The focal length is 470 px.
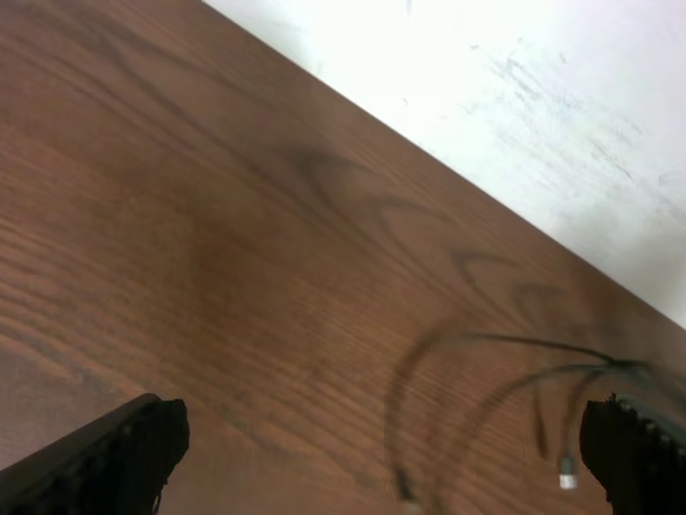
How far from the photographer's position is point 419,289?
1.551 ft

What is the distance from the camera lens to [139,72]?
41.7 centimetres

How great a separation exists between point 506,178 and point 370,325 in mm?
242

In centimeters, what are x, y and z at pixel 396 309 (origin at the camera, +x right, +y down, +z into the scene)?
(5.4, 5.1, 45.4)

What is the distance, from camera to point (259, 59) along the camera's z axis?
0.47 meters

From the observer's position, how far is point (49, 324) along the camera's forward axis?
336 millimetres

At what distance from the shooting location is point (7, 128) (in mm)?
362

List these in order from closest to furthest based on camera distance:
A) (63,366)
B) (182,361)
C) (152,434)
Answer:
(152,434) < (63,366) < (182,361)

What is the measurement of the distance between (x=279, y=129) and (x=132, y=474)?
413mm

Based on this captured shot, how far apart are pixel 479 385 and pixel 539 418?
8.8cm

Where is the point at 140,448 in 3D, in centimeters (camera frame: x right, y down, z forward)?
(-3.4, 3.2, 8.2)

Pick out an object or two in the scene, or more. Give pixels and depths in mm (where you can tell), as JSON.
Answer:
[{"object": "distant black cable", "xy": [505, 339]}, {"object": "white wall", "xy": [613, 116], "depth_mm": 409}]

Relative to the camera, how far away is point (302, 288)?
0.42 meters

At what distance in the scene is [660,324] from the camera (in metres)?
0.63

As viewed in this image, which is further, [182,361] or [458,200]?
[458,200]

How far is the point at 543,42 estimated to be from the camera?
0.38m

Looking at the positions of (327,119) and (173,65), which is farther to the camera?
(327,119)

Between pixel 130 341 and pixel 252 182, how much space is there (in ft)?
0.55
